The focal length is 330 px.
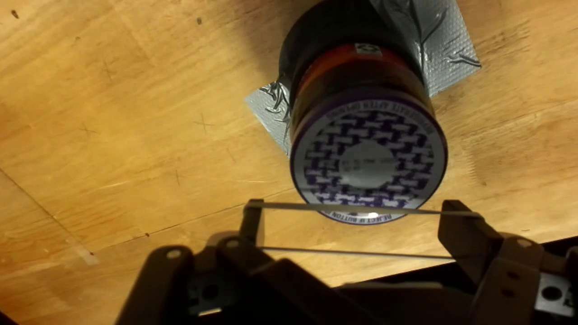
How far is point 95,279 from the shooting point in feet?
1.424

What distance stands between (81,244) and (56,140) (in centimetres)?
14.6

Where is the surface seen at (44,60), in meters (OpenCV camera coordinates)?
(-0.204, -0.086, 0.274)

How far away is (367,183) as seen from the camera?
0.165 m

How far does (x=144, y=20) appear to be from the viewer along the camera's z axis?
0.250m

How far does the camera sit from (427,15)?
22.5 centimetres

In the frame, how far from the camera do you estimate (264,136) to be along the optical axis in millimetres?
293

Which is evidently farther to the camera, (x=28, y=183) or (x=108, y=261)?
(x=108, y=261)

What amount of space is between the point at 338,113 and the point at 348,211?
52mm

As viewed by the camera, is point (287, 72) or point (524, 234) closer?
point (287, 72)

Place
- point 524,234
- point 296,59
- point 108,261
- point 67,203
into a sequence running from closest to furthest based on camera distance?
1. point 296,59
2. point 524,234
3. point 67,203
4. point 108,261

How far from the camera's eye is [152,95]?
0.282m

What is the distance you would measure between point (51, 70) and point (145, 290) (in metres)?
0.272

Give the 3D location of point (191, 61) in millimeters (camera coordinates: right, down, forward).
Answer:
(-79, -81, 263)

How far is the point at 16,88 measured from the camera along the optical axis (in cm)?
29.1

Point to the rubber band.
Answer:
(289, 206)

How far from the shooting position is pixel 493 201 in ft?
0.990

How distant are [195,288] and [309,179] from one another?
77 mm
